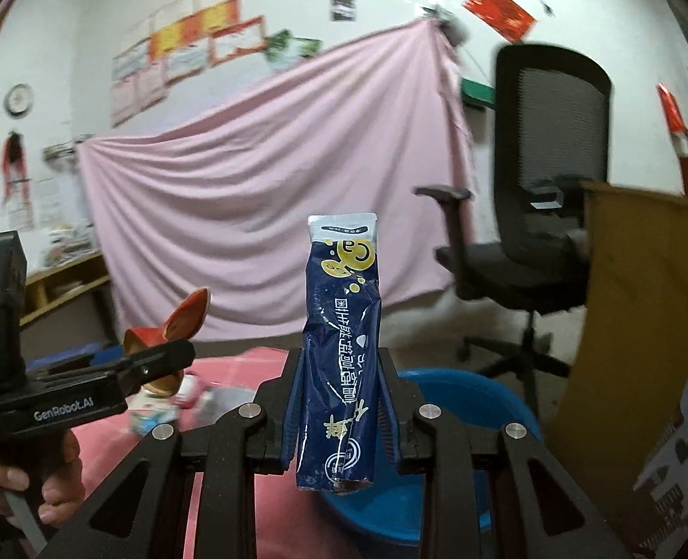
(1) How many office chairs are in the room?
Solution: One office chair.
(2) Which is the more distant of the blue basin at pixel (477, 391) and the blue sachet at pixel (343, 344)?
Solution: blue basin
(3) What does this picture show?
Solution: It shows a black gripper holding a dark blue packet upright in a room with a pink cloth hung on the wall and a black office chair.
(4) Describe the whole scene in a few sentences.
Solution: A gripper holds up a narrow dark blue packet with yellow and white printing in an indoor room. Behind it are a blue tub, a surface covered in pink cloth with some items on it, and a black office chair on the right. A large pink cloth hangs across the back wall, with papers stuck up above it, and a hand holds another black device on the left.
